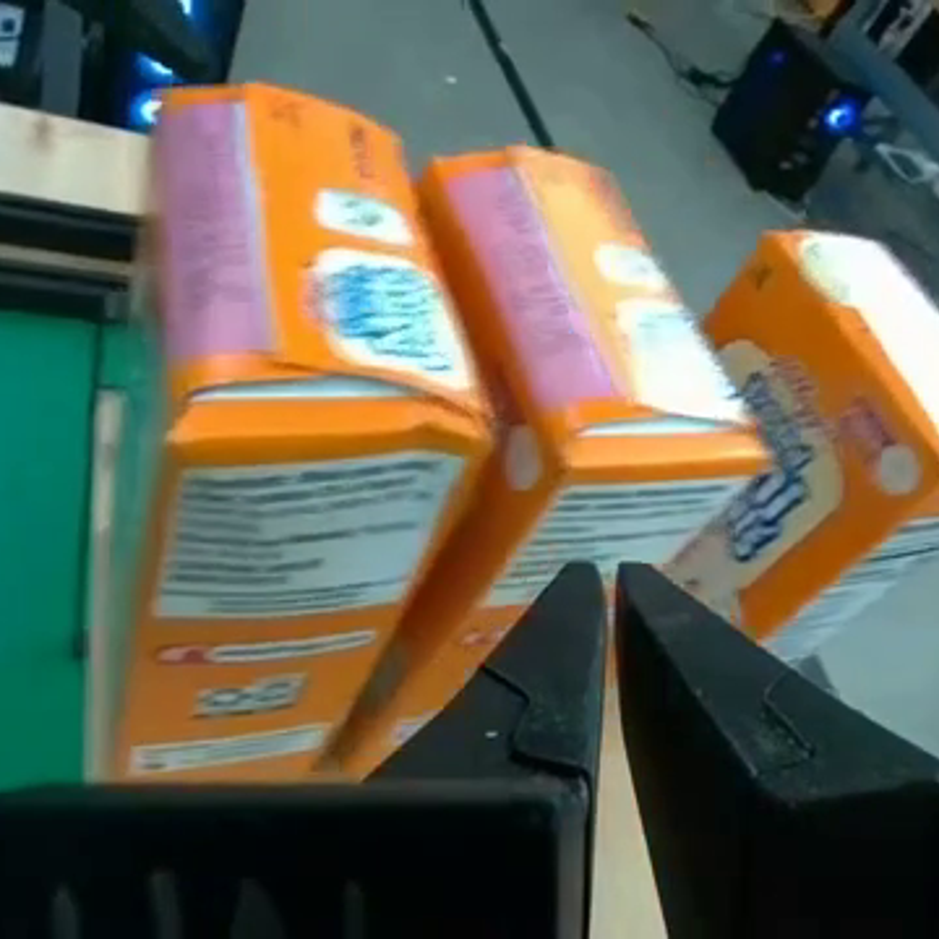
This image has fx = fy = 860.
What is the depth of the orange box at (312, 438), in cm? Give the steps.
Actual size ≈ 4.0 cm
Opposite edges: (165, 431), (488, 448)
Size in pixels = √((488 - 165)² + (448 - 431)²) = 323 px
Depth = focal length × actual size / size in pixels = 860 × 4.0 / 323 = 10.7 cm
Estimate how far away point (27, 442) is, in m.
0.38
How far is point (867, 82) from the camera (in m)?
2.85
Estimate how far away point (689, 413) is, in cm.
13.0
